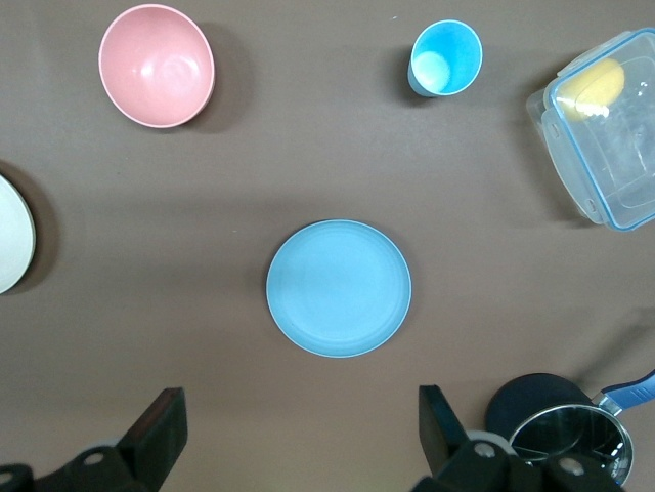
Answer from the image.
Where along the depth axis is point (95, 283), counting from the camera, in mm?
578mm
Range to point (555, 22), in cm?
49.8cm
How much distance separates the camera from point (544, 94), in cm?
47.0cm
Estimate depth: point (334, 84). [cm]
51.7cm
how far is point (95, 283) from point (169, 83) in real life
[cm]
30.6cm
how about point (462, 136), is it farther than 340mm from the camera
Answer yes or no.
Yes
